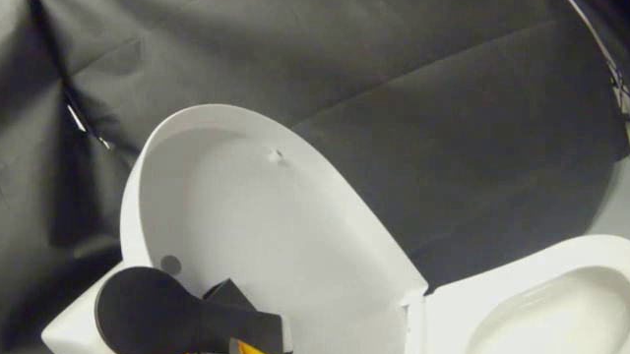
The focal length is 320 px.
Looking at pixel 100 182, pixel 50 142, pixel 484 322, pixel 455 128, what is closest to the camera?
pixel 484 322

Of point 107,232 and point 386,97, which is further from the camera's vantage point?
point 386,97

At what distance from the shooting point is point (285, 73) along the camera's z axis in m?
0.58

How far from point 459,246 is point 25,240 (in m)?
0.82

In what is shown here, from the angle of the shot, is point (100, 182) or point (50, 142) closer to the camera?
point (50, 142)

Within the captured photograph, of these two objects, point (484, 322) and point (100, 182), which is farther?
point (100, 182)

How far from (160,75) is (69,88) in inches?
8.86

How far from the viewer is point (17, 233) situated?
0.996ft

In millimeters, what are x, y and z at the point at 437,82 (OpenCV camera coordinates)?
(253, -217, 586)

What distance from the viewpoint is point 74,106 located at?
537 millimetres

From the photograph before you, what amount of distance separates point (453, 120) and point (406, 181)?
0.17 m

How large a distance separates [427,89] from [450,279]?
476 mm

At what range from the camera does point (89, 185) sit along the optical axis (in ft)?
1.60

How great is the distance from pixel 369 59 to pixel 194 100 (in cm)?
34.7

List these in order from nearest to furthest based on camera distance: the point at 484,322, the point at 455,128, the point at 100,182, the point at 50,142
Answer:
the point at 484,322 → the point at 50,142 → the point at 100,182 → the point at 455,128

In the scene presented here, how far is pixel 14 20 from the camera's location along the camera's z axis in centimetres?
37.9

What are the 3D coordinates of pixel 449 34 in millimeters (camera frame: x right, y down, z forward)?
(298, -337, 562)

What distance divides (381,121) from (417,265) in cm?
36.0

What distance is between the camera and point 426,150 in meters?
0.62

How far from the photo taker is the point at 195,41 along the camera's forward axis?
548 mm

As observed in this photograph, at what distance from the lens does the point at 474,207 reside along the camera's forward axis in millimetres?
647

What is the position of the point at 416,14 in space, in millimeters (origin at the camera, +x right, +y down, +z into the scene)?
(232, -377, 552)

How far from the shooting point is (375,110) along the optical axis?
23.59 inches
